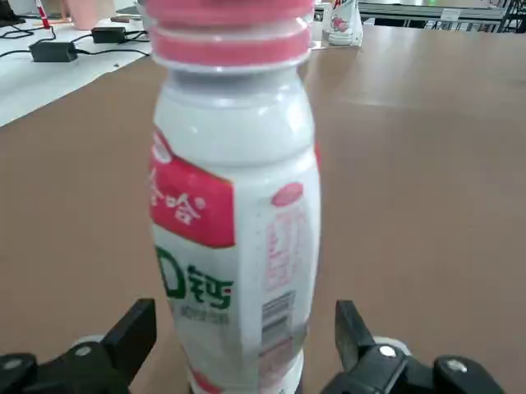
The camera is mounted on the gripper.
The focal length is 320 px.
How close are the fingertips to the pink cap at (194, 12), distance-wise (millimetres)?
128 millimetres.
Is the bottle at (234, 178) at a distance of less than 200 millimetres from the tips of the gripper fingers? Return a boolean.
True
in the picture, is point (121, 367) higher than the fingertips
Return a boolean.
False.
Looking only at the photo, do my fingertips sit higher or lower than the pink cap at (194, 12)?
Lower.
